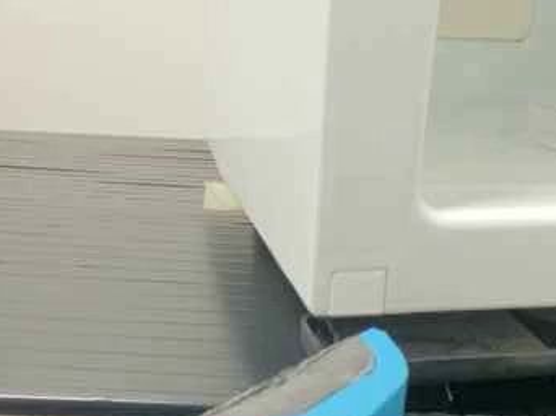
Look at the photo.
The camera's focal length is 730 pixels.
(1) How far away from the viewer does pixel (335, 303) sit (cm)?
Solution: 25.2 cm
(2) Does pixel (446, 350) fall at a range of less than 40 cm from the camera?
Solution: Yep
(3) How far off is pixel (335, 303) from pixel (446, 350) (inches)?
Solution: 1.7 in
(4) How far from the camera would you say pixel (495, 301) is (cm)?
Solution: 25.9 cm
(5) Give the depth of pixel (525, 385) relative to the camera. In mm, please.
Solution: 275 mm
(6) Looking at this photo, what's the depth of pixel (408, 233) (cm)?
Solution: 24.9 cm
